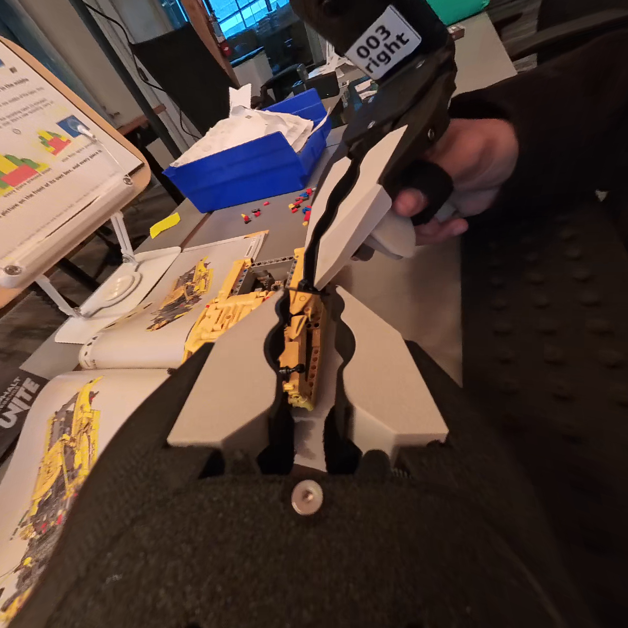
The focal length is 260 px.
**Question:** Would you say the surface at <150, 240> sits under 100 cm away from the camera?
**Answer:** yes

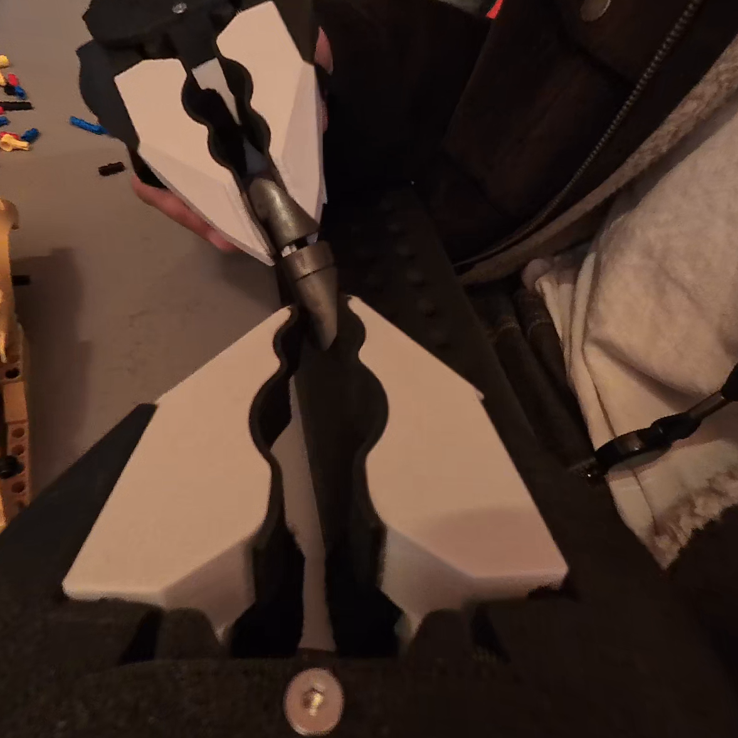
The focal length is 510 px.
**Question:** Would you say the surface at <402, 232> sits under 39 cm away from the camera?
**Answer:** yes

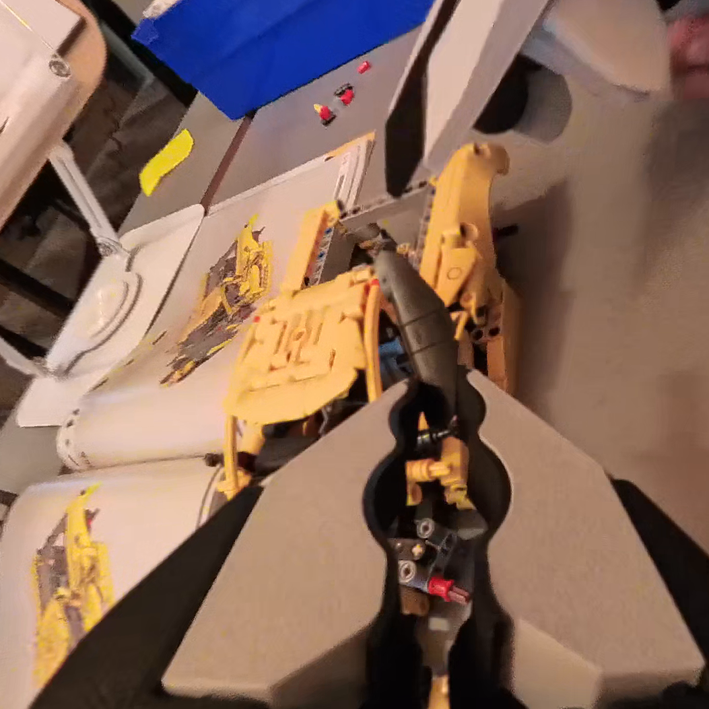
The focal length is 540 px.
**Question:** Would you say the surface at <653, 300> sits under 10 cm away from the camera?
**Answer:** no

